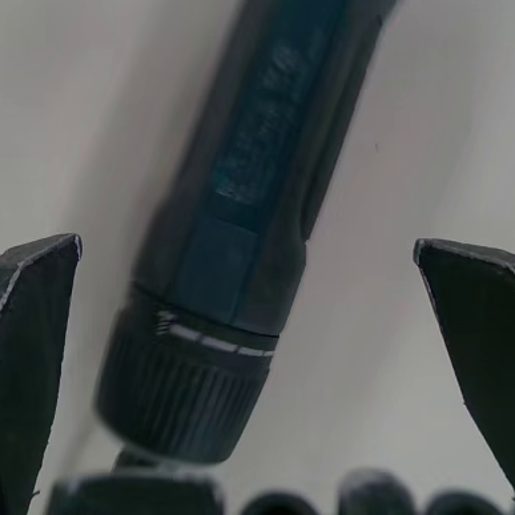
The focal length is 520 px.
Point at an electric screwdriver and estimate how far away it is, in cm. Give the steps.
Position in the image: (220, 262)
Edge pixels: (193, 135), (328, 183)
Span in the image = sqrt((328 - 193)^2 + (183 - 135)^2) = 143 px
Real span ≈ 2.9 cm
Depth = focal length * real span / span in the image = 520 * 2.9 / 143 = 10.5 cm
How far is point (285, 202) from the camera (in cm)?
9.8
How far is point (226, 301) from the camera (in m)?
0.096
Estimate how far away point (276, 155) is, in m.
0.097
